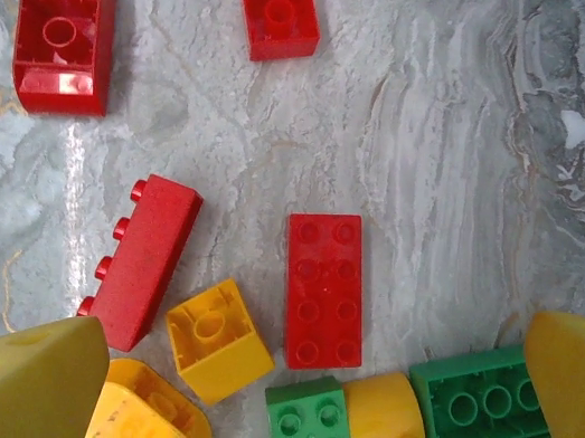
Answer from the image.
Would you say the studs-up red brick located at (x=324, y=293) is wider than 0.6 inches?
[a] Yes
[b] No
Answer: a
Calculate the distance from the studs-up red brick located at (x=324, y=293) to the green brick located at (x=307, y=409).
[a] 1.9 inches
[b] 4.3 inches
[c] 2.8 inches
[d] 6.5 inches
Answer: a
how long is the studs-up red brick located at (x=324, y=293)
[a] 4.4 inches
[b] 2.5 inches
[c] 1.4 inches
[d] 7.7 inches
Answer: b
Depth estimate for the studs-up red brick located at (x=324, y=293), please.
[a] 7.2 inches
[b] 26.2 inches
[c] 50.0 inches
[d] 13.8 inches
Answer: a
